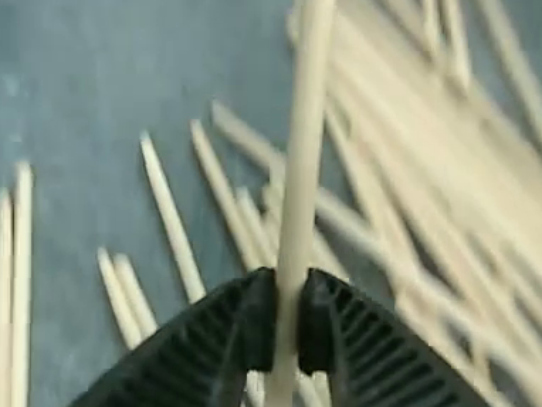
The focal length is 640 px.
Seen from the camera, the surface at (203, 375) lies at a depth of 3.9 in.
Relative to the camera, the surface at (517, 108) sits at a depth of 9.8 in.
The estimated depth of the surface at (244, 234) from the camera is 9.5 in.
